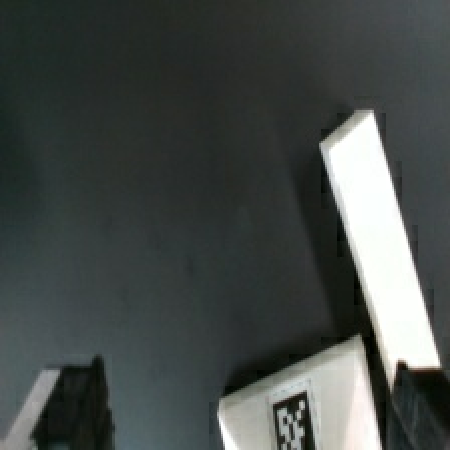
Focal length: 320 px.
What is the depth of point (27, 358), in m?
0.210
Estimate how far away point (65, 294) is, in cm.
20.1
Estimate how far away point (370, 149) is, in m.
0.140
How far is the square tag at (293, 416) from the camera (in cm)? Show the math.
Actual size ≈ 2.4 cm
Endpoints: (272, 418), (316, 414)
Apparent size = √((316 - 272)² + (418 - 414)²) = 44 px
Distance = focal length × actual size / apparent size = 320 × 2.4 / 44 = 17.5 cm
